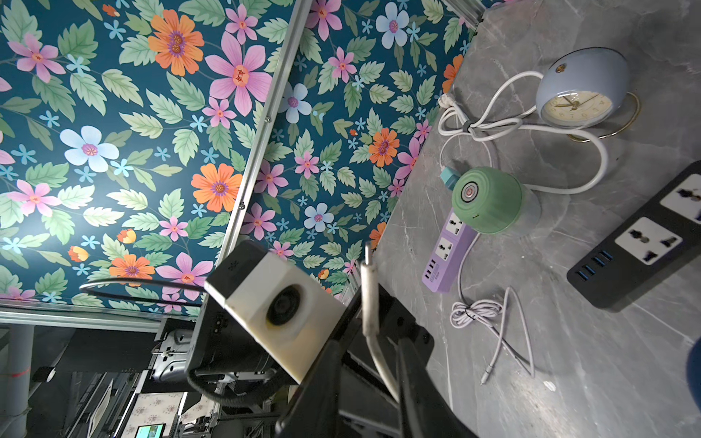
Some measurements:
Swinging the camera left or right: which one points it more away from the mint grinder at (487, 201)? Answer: Left
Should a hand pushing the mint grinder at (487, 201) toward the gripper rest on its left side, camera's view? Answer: No
